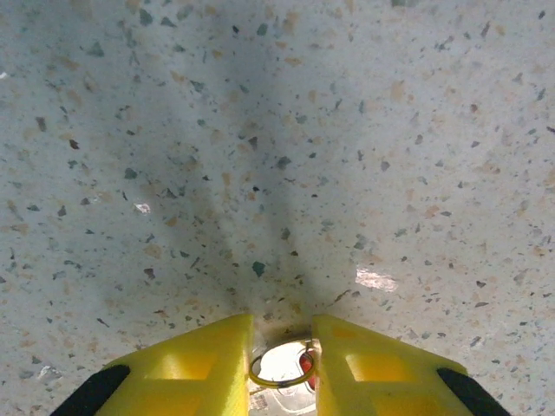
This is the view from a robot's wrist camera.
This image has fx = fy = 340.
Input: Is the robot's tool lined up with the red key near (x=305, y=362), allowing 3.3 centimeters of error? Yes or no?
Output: yes
